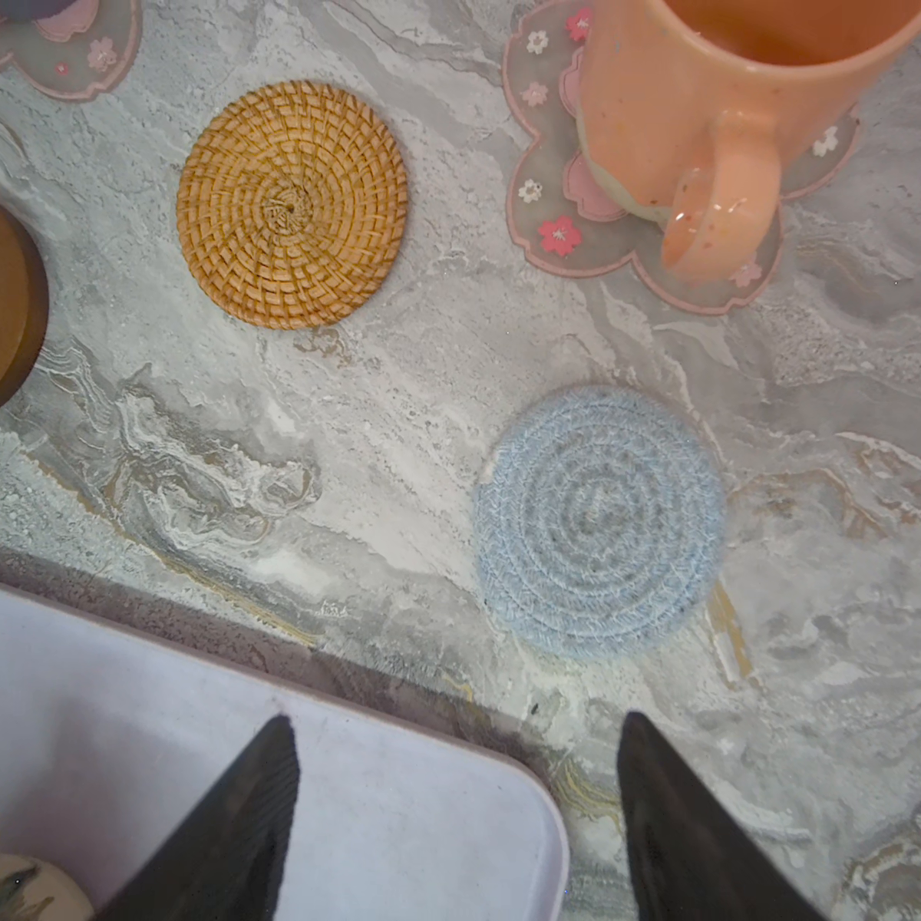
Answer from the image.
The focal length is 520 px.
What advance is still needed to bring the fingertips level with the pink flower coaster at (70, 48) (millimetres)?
242
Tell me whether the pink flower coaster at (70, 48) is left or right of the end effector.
left
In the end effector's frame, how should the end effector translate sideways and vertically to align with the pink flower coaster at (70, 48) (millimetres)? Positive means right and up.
(-187, 139)
